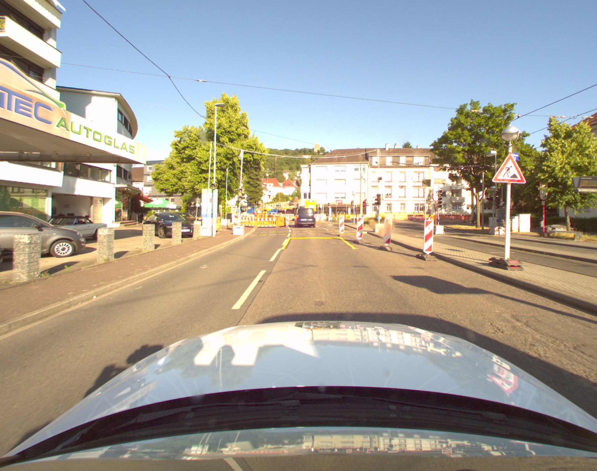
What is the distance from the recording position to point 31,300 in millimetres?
5233

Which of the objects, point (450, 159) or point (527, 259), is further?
point (450, 159)

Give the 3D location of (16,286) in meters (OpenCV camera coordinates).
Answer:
(-5.63, 0.99, 6.18)

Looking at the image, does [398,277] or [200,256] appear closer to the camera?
[398,277]

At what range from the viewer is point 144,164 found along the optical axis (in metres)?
12.7

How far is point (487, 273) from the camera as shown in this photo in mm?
6852

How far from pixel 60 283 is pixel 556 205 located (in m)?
24.7

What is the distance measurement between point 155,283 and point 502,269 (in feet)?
26.9

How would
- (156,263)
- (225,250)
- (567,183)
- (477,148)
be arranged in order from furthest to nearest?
1. (477,148)
2. (567,183)
3. (225,250)
4. (156,263)

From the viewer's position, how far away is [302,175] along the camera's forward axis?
64.3 meters

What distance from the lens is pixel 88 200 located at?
1022 inches

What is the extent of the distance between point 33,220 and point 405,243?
45.0 feet

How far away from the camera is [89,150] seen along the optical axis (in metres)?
11.6

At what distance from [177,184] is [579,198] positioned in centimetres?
4977

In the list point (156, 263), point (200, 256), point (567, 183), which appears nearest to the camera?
point (156, 263)

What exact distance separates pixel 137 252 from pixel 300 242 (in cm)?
696

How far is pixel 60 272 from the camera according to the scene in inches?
284

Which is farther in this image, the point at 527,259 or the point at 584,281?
the point at 527,259

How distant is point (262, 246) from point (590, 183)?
1667cm

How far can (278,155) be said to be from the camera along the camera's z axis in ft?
66.1

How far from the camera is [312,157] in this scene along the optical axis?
19.4m

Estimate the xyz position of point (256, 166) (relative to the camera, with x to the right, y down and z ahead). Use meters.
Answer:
(-4.71, -7.89, 32.71)

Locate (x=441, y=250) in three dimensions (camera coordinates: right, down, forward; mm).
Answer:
(5295, 531, 10283)
